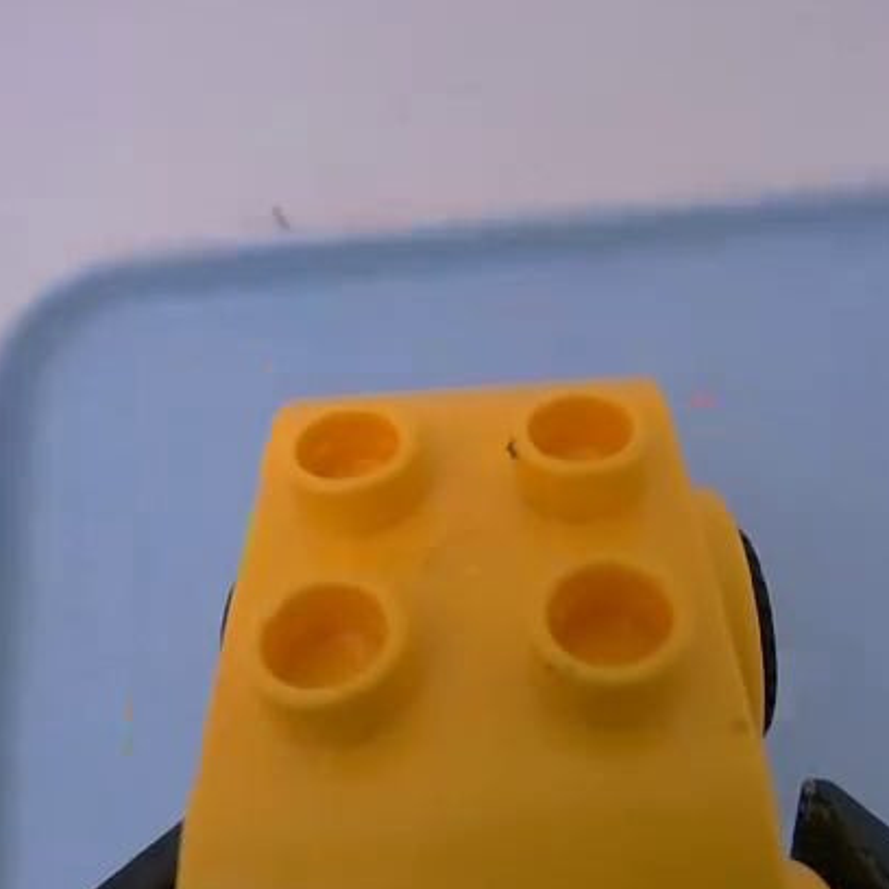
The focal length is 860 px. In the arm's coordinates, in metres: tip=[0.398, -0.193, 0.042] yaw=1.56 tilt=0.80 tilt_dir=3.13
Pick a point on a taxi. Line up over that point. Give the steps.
Taxi: at (473, 842)
Spot straight below the gripper: (525, 835)
Gap right in the picture ~ -0.003 m
Gap up in the picture ~ 0.000 m
Picture right, in the arm's axes = (cos(yaw), sin(yaw)) = (cos(1.56), sin(1.56)) = (0.011, 1.000)
Picture up, in the arm's axes = (-sin(yaw), cos(yaw)) = (-1.000, 0.011)
Move = gap right * picture right + gap up * picture up = -0.003 * (0.011, 1.000) + 0.000 * (-1.000, 0.011) = (0.000, -0.003) m
Target = tip + move = (0.398, -0.193) + (0.000, -0.003) = (0.398, -0.196) m
Distance to move = sqrt(0.000**2 + (-0.003)**2) = 0.003 m
Lined up already (within 0.02 m)? 0.003 < 0.02, so yes
